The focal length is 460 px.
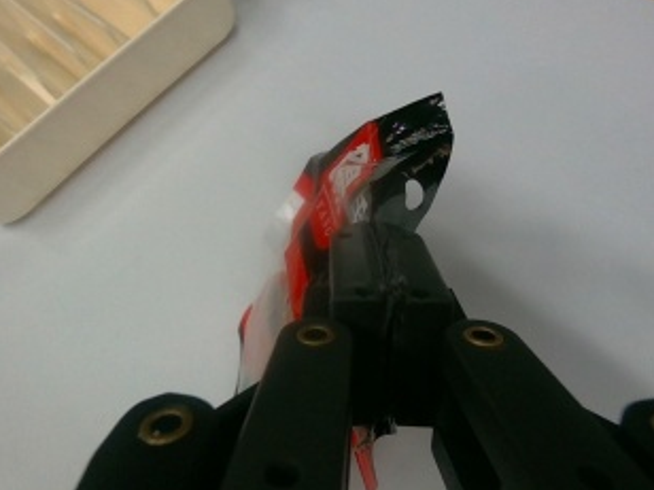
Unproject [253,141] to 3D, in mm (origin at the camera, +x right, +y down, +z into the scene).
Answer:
(-45, -64, 282)

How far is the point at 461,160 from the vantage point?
250mm

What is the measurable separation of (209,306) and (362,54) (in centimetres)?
18.6

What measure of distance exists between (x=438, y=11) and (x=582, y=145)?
0.132m

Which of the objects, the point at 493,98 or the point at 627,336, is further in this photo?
the point at 493,98

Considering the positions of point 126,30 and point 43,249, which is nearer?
point 43,249

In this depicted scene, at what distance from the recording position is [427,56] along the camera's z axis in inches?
11.24

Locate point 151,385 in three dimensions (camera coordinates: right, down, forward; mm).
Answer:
(-87, 70, 229)

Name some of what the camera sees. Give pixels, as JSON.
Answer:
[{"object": "packet", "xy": [359, 189]}]

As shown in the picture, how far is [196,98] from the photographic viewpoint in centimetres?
30.6

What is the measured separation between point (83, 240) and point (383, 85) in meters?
0.204

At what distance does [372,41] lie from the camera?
299 mm

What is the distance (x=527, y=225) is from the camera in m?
0.228

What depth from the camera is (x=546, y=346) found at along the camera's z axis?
203 millimetres

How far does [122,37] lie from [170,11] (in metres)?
0.069

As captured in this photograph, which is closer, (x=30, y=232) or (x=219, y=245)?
(x=219, y=245)

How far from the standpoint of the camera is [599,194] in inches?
8.98

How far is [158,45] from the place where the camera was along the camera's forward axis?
10.94 inches
